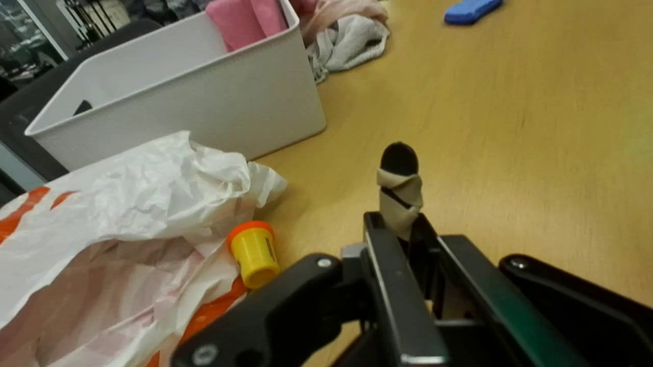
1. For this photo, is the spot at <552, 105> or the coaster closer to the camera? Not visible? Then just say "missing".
missing
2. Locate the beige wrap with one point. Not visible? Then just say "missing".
<400, 201>
